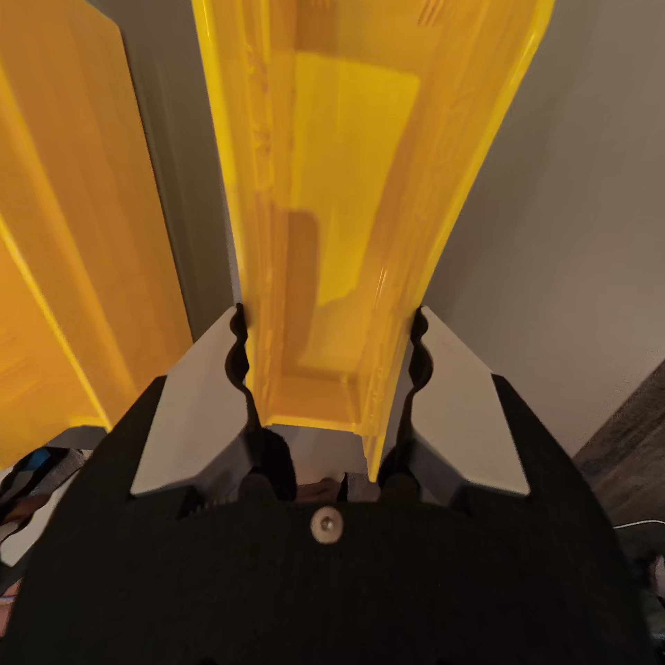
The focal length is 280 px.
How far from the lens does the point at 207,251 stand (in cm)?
24.1

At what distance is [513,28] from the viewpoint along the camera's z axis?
91mm

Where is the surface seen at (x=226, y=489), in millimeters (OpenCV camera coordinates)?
(-26, 38, 68)

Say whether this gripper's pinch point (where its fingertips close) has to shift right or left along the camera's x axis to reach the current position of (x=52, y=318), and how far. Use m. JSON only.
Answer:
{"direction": "left", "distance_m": 0.131}

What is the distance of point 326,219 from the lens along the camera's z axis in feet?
0.69

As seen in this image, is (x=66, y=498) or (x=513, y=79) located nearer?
(x=66, y=498)

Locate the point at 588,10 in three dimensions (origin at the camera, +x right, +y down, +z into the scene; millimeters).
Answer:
(145, -182, 158)

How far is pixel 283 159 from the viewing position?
0.17m

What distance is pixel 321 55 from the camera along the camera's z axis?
0.539 feet

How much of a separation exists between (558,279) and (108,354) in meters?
0.34

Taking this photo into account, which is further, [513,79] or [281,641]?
[513,79]

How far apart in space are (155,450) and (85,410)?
27.2 centimetres

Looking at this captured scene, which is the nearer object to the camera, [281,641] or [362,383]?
[281,641]

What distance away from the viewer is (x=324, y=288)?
23.8 centimetres

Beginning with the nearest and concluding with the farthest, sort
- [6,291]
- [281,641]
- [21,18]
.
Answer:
[281,641]
[21,18]
[6,291]

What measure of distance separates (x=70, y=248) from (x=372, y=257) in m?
0.18

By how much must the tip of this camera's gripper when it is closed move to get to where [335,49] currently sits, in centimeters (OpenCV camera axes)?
(0.2, -15.0, 1.1)

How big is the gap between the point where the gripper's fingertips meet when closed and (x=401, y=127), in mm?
129

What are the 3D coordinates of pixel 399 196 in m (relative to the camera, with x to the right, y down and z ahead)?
(0.046, -0.093, 0.191)

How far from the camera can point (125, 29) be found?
16.9 cm

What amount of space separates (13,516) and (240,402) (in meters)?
0.48

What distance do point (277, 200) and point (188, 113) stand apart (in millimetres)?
98

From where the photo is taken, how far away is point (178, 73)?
179 millimetres

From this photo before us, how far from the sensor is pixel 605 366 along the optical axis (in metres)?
0.29

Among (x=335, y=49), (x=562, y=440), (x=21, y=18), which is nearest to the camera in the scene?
(x=21, y=18)

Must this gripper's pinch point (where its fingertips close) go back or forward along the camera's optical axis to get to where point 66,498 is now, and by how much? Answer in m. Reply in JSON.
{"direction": "back", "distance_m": 0.095}

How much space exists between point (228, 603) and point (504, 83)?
0.489ft
